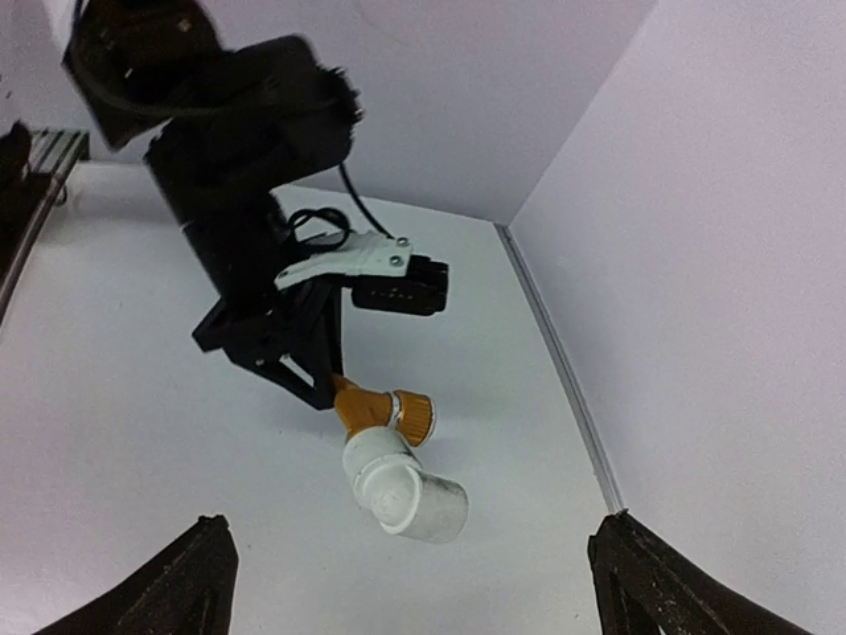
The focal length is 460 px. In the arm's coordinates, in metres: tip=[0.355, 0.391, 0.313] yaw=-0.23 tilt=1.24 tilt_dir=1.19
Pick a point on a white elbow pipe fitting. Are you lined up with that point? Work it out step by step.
White elbow pipe fitting: at (401, 491)
Where the gripper would land, going straight down: (267, 619)
Offset right in the image ≈ 0.030 m
Offset up in the image ≈ 0.050 m
Image right, in the arm's axes = (cos(yaw), sin(yaw)) = (cos(-0.23), sin(-0.23)) = (0.974, -0.228)
Image up, in the arm's axes = (-sin(yaw), cos(yaw)) = (0.228, 0.974)
Move = offset right × image right + offset up × image up = 0.030 × (0.974, -0.228) + 0.050 × (0.228, 0.974) = (0.041, 0.042) m
Goal = tip + move = (0.355, 0.391) + (0.041, 0.042) = (0.396, 0.433) m
Distance to move = √(0.041² + 0.042²) = 0.059 m
Lined up (within 0.02 m)? 0.059 ≥ 0.02, so no
